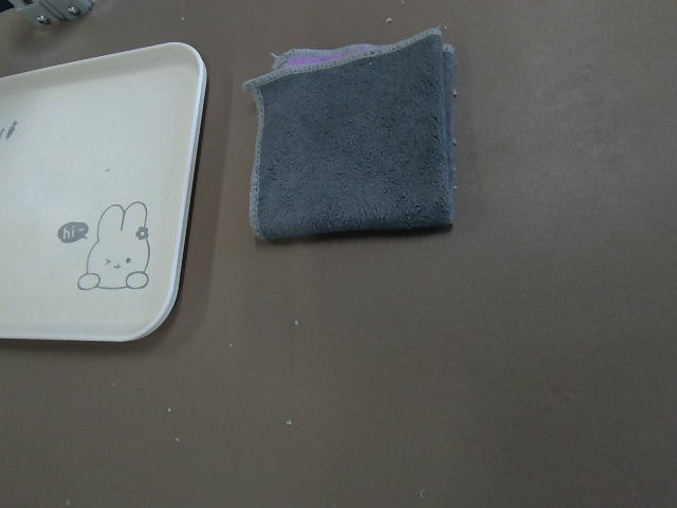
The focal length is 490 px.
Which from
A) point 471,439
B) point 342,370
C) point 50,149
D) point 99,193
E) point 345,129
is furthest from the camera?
point 50,149

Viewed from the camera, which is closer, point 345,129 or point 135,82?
point 345,129

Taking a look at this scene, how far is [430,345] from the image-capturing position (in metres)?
0.26

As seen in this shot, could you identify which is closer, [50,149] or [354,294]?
[354,294]

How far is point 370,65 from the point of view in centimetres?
30.7

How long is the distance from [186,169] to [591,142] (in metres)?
0.25

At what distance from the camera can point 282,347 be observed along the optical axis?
0.942 ft

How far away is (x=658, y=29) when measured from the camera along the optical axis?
0.27 metres

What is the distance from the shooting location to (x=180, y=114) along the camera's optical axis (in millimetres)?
356

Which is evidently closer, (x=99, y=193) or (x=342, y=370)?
(x=342, y=370)

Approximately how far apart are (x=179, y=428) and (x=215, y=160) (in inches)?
6.93

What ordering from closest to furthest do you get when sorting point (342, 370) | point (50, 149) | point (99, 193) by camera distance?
point (342, 370), point (99, 193), point (50, 149)

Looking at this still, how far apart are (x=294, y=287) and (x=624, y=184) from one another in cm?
18.8

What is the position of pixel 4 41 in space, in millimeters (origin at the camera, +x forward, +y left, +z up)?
(455, 314, 197)

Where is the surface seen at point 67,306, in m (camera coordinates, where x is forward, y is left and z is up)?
(0.343, 0.191, -0.038)

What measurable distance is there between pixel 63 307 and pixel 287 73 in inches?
8.84

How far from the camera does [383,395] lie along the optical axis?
0.860 ft

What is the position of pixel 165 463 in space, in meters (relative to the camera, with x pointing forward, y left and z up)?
(0.292, 0.104, -0.126)

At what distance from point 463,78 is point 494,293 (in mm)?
132

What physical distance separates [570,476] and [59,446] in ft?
1.00

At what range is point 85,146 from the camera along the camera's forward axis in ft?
1.25

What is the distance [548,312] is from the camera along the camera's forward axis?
247 mm

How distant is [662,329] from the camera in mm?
229
